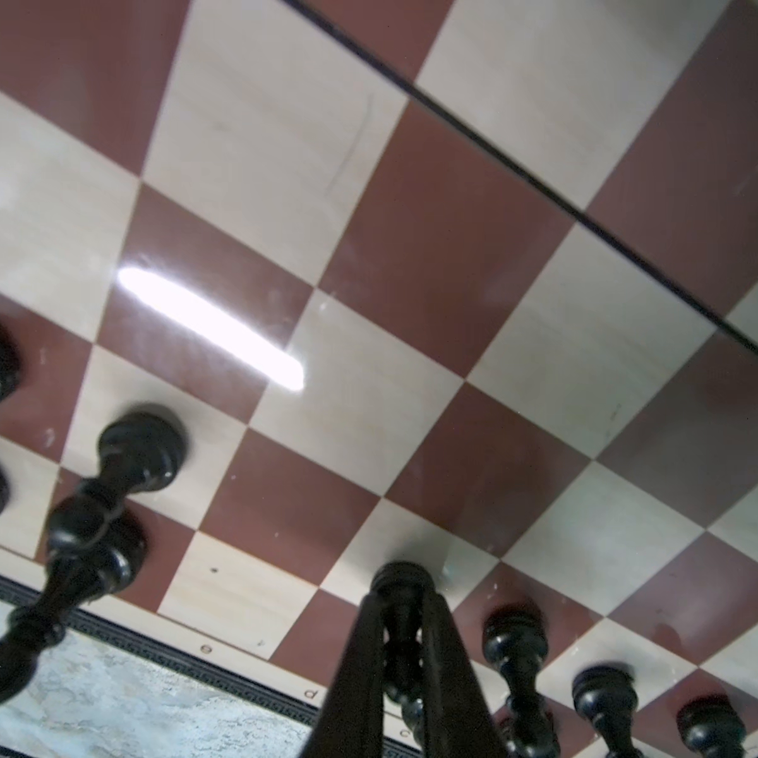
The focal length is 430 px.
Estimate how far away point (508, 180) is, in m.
0.07
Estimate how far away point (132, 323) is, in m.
0.08
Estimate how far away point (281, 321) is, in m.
0.08
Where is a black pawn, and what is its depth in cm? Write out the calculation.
Location: (604, 696)
Edge pixels: (579, 715), (635, 710)
Span in pixels = sqrt((635 - 579)^2 + (715 - 710)^2) = 56 px
Actual span ≈ 1.3 cm
Distance from the camera = focal length * actual span / span in pixels = 430 * 1.3 / 56 = 10.0 cm
